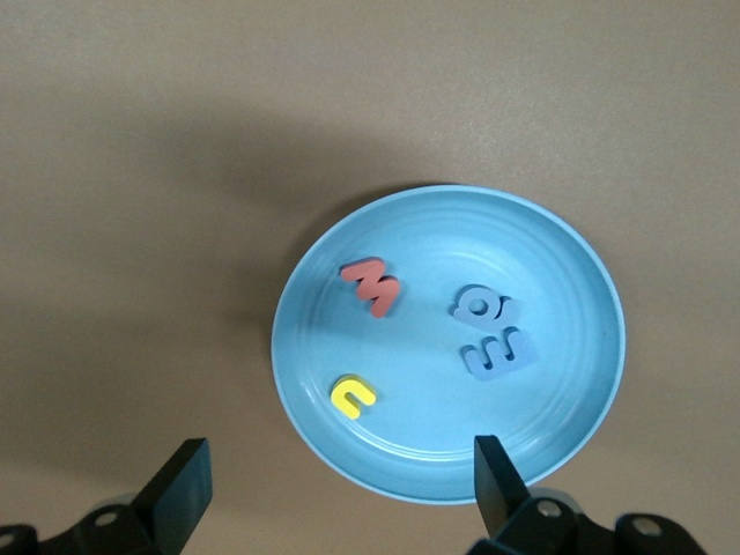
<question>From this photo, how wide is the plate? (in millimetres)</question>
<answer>194 mm</answer>
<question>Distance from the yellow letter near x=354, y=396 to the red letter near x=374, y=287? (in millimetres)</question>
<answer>74 mm</answer>
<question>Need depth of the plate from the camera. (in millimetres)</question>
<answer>263 mm</answer>
